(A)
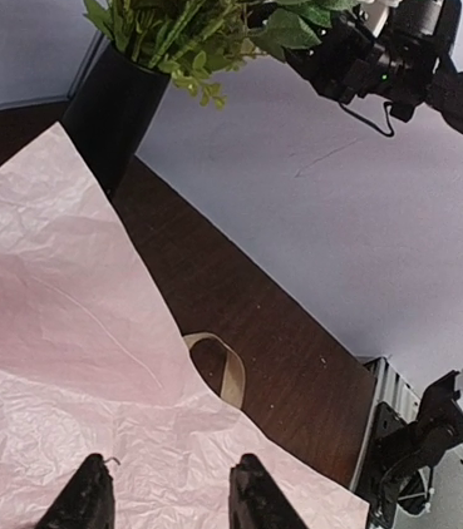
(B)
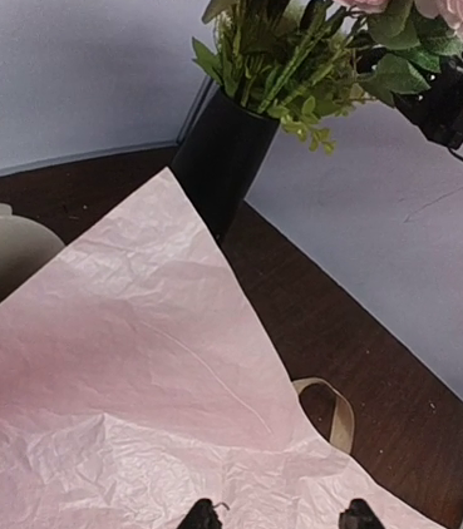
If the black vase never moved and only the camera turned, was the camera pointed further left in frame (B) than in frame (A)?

Yes.

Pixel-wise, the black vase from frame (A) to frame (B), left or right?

Right.

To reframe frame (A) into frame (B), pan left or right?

Left.

